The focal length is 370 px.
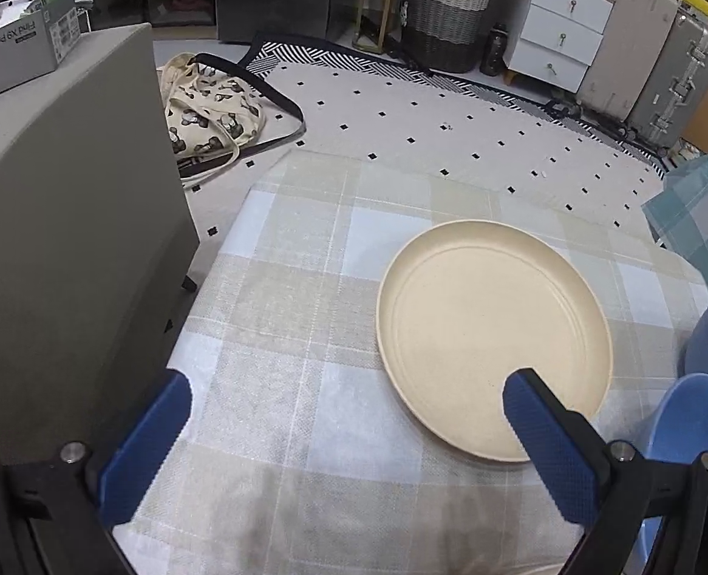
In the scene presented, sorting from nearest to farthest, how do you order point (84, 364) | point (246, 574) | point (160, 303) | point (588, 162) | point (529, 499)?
point (246, 574) → point (529, 499) → point (84, 364) → point (160, 303) → point (588, 162)

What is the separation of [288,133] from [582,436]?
100.6 centimetres

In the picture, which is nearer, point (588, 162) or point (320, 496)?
point (320, 496)

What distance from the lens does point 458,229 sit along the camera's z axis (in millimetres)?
299

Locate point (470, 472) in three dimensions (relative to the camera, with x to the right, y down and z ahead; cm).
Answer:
(7.7, 12.4, 21.8)

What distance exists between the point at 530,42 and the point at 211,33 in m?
1.372

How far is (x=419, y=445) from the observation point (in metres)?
0.226

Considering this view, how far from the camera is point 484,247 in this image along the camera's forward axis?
1.027ft

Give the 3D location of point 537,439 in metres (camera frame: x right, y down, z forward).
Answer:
(0.049, 0.042, 0.086)

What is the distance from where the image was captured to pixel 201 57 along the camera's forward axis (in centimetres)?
80.9

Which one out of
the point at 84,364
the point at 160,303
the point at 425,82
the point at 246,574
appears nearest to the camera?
the point at 246,574

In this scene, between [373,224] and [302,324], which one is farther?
[373,224]

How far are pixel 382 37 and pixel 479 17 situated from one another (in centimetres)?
41.4

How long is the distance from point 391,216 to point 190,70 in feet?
2.737

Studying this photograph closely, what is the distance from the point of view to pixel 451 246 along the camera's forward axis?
1.001 ft

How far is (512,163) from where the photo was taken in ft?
3.275

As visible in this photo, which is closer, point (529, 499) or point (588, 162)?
point (529, 499)

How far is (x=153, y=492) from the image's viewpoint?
0.183 m

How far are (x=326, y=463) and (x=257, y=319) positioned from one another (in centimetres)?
11.2

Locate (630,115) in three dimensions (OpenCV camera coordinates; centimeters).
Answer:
(127.4, -75.3, 121.3)

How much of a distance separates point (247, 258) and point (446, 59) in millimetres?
1404

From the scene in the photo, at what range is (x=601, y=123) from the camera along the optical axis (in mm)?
1280

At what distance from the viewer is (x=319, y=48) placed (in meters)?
1.249
